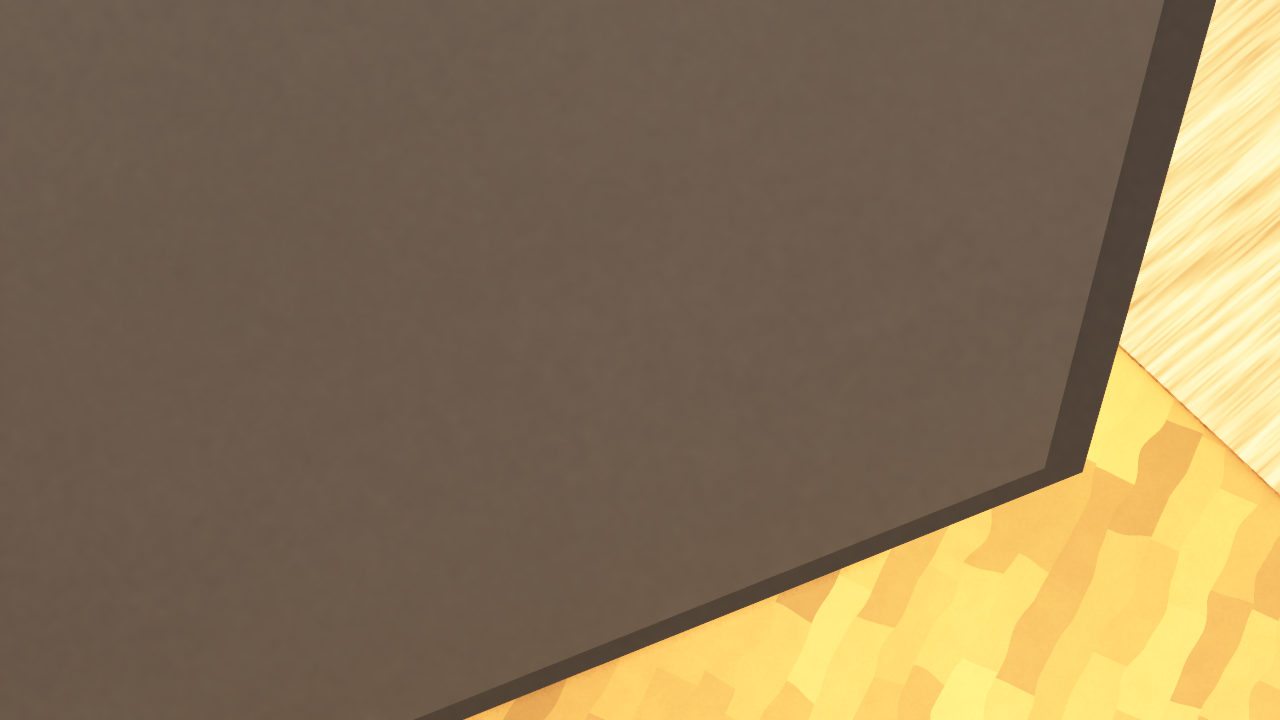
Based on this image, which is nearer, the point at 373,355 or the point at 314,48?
the point at 314,48

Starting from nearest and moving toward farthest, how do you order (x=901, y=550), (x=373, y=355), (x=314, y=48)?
(x=314, y=48) < (x=373, y=355) < (x=901, y=550)

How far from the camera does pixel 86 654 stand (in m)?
0.467

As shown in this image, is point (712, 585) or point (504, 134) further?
point (712, 585)

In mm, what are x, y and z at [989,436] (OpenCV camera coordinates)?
(58, 13, 539)

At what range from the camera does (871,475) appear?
0.533 metres

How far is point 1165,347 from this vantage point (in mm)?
702

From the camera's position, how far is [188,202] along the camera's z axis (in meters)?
0.369

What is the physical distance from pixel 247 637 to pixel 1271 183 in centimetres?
31.8

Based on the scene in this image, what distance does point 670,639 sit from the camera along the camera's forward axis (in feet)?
2.216

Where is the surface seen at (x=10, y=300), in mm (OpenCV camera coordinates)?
(-73, -7, 372)

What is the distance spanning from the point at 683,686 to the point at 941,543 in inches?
2.50

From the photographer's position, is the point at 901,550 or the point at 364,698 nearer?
the point at 364,698

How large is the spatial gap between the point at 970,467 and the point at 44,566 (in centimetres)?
17.7

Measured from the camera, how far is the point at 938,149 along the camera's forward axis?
0.436 meters

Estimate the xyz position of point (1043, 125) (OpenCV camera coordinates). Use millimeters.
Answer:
(55, -32, 443)

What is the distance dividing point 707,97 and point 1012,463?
0.575 feet

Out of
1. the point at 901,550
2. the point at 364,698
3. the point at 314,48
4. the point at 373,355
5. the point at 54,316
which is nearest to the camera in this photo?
the point at 314,48

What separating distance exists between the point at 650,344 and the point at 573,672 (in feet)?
0.395

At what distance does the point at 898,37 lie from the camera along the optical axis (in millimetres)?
404

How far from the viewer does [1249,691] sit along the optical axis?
669 millimetres

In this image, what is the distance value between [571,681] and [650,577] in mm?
143

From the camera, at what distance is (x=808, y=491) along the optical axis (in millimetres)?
528
